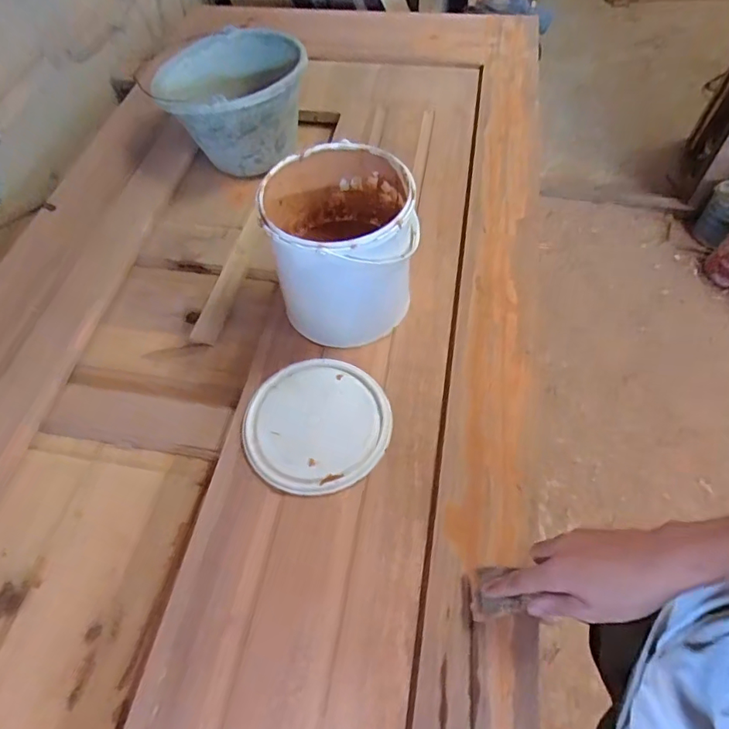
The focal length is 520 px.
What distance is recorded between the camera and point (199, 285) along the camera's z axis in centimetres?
83.7

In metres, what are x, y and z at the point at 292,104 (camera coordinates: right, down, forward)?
(-0.117, -0.426, 0.854)

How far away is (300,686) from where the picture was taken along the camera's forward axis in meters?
0.480

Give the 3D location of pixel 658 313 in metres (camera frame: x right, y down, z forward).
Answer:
(1.091, -0.188, 1.932)

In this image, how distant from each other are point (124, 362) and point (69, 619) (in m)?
0.339

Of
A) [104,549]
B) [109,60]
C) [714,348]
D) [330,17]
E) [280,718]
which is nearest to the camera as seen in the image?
[280,718]

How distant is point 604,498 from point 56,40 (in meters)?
1.830

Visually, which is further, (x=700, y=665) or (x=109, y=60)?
(x=109, y=60)

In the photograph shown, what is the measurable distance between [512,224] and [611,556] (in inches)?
20.70

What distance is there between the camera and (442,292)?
73.9 centimetres

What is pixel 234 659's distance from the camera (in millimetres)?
497

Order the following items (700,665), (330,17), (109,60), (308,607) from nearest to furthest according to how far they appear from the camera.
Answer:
(700,665) < (308,607) < (330,17) < (109,60)

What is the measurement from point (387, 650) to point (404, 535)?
10.9cm

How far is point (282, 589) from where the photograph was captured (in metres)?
0.529

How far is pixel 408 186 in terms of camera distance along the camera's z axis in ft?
1.977

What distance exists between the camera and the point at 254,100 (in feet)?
2.674

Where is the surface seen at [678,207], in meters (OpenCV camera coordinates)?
(1.305, -0.652, 2.163)

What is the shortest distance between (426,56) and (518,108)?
0.283m

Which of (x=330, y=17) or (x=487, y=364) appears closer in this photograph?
(x=487, y=364)

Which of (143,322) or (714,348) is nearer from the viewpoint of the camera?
(143,322)

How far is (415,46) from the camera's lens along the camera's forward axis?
1154 mm

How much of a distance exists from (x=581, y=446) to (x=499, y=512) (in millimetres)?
1133

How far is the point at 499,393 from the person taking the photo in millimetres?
638
